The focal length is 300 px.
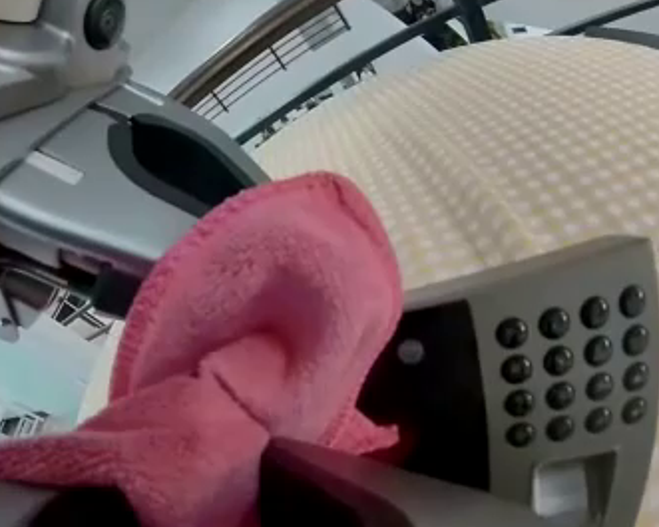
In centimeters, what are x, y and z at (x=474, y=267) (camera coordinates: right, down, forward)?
(12.4, 0.2, 26.2)

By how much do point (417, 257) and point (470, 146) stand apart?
17.3 cm

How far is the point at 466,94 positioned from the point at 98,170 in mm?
520

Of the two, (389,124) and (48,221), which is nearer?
(48,221)

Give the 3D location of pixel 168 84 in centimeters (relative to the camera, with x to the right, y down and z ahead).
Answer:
(-332.5, -416.7, 558.2)

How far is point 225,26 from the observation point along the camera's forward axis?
17.284 feet

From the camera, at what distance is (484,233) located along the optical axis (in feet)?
0.907

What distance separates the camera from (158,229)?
73 mm

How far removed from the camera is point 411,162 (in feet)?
1.314

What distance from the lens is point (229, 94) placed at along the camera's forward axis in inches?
243.62

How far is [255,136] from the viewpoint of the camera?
946 mm

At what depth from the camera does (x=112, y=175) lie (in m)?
0.069

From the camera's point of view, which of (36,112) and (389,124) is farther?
(389,124)

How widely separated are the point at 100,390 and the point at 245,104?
7305 millimetres

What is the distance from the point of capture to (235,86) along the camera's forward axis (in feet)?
20.211

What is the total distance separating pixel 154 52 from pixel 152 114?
7493 mm

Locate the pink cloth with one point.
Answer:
[257,307]

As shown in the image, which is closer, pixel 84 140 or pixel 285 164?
pixel 84 140
